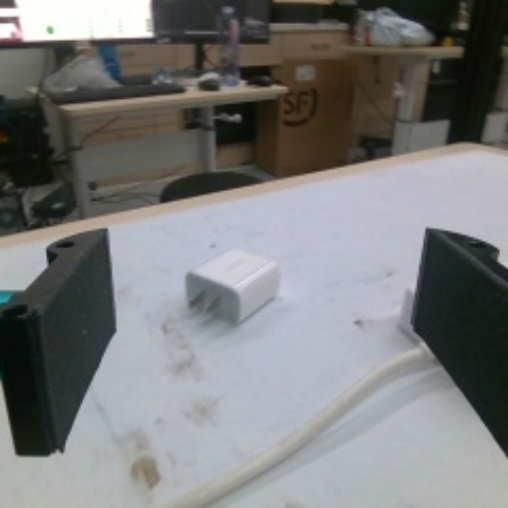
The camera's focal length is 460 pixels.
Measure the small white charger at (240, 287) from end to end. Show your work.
Actual size ≈ 6.1 cm
Endpoints: (192, 271), (273, 298)
Size in the image = √((273 − 192)² + (298 − 271)²) = 85 px
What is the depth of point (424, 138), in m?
2.34
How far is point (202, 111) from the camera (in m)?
1.99
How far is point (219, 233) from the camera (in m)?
0.44
